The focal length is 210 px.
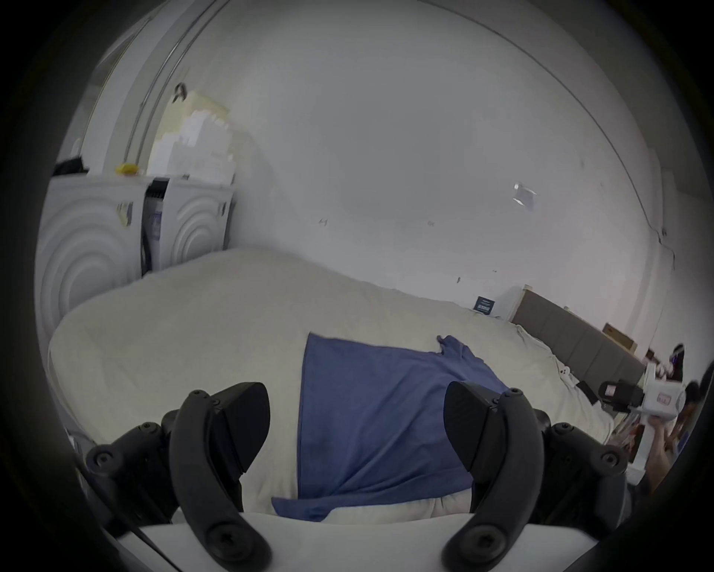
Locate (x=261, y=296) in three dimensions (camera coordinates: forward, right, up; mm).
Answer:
(667, -322, -33)

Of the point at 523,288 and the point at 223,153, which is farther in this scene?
the point at 523,288

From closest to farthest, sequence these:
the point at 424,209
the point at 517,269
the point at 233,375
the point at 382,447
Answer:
the point at 382,447 < the point at 233,375 < the point at 424,209 < the point at 517,269

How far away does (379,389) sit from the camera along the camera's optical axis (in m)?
0.439

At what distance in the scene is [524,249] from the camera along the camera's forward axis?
130.5 centimetres

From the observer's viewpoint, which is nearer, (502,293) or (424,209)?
(424,209)

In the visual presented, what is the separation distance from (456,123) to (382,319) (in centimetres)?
136.0

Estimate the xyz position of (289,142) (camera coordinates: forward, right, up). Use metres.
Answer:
(1.090, -0.429, 0.911)

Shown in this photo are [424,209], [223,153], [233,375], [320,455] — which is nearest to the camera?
[320,455]

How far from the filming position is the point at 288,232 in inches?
50.07

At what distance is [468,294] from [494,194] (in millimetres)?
747

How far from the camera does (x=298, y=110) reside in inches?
39.93

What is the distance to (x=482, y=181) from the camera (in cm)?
116.3

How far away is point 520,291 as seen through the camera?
1.366m

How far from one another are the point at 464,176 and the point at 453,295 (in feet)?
2.718

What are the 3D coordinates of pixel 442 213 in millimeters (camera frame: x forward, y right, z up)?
(1241, 550, 474)

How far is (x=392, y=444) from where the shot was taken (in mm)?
307

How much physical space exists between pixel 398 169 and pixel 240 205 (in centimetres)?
104.5

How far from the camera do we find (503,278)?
137.7 cm

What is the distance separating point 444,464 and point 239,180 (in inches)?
65.41

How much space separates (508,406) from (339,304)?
77.1 cm

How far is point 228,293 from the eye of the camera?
1.991 feet
